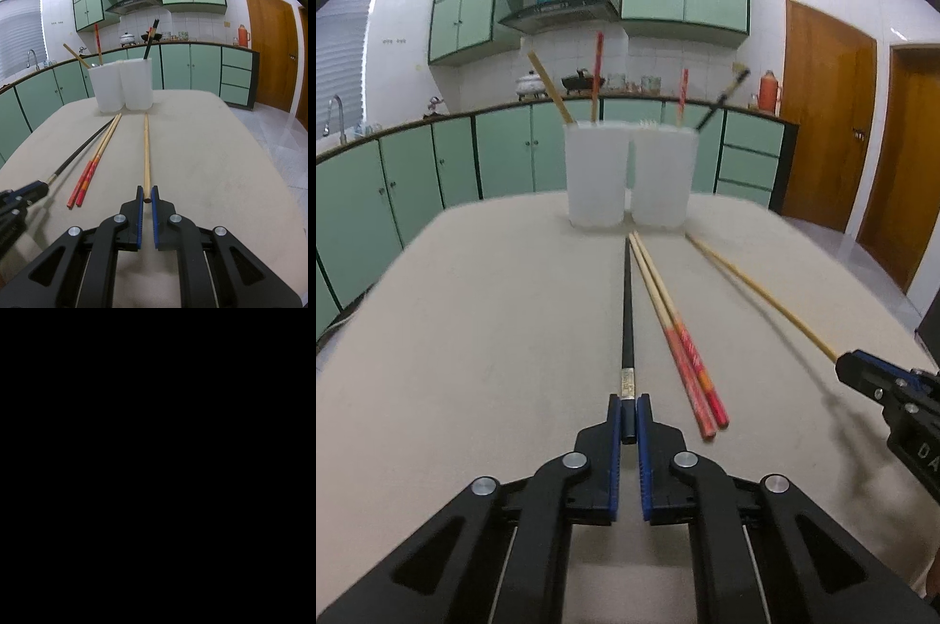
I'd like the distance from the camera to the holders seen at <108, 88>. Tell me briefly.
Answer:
Estimated at 30.8 cm.
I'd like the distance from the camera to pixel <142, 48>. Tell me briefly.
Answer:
Depth: 149.3 cm.
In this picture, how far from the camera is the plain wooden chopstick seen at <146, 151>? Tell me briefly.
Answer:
19.4 cm or so.
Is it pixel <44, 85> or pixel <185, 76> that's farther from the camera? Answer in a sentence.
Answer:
I think pixel <185, 76>.
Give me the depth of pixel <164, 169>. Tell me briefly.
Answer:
18.5 cm, roughly.
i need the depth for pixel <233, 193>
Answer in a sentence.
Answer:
The depth is 14.5 cm.
